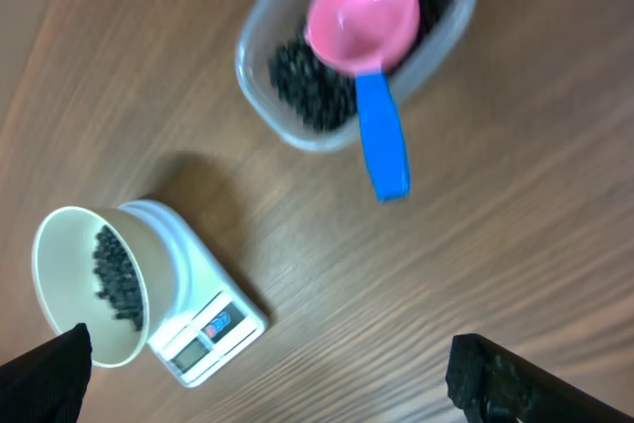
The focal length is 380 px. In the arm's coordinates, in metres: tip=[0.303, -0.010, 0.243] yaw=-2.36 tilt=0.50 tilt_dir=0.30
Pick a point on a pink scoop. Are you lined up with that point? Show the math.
Pink scoop: pixel (362, 31)
Where the gripper would land: (408, 197)
Offset right in the image ≈ -0.030 m
Offset up in the image ≈ 0.120 m
Image right, in the arm's axes = (cos(yaw), sin(yaw)) = (cos(-2.36), sin(-2.36)) = (-0.710, -0.704)
Image up, in the arm's axes = (-sin(yaw), cos(yaw)) = (0.704, -0.710)
Move = offset right × image right + offset up × image up = -0.030 × (-0.710, -0.704) + 0.120 × (0.704, -0.710) = (0.106, -0.064) m
Target = tip + move = (0.303, -0.010) + (0.106, -0.064) = (0.409, -0.074) m
Length of the move = √(0.106² + (-0.064)²) = 0.124 m
Lined up (within 0.02 m)? 0.124 ≥ 0.02, so no
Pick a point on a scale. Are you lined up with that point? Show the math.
Scale: pixel (215, 322)
Where the gripper would land: (408, 197)
Offset right in the image ≈ -0.190 m
Offset up in the image ≈ -0.153 m
Image right, in the arm's axes = (cos(yaw), sin(yaw)) = (cos(-2.36), sin(-2.36)) = (-0.710, -0.704)
Image up, in the arm's axes = (-sin(yaw), cos(yaw)) = (0.704, -0.710)
Move = offset right × image right + offset up × image up = -0.190 × (-0.710, -0.704) + (-0.153) × (0.704, -0.710) = (0.027, 0.242) m
Target = tip + move = (0.303, -0.010) + (0.027, 0.242) = (0.330, 0.232) m
Length of the move = √(0.027² + 0.242²) = 0.244 m
Lined up (within 0.02 m)? 0.244 ≥ 0.02, so no
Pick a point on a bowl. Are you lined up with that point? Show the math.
Bowl: pixel (66, 281)
Where the gripper would land: (408, 197)
Offset right in the image ≈ -0.356 m
Offset up in the image ≈ -0.114 m
Image right, in the arm's axes = (cos(yaw), sin(yaw)) = (cos(-2.36), sin(-2.36)) = (-0.710, -0.704)
Image up, in the arm's axes = (-sin(yaw), cos(yaw)) = (0.704, -0.710)
Move = offset right × image right + offset up × image up = -0.356 × (-0.710, -0.704) + (-0.114) × (0.704, -0.710) = (0.173, 0.332) m
Target = tip + move = (0.303, -0.010) + (0.173, 0.332) = (0.476, 0.322) m
Length of the move = √(0.173² + 0.332²) = 0.374 m
Lined up (within 0.02 m)? 0.374 ≥ 0.02, so no
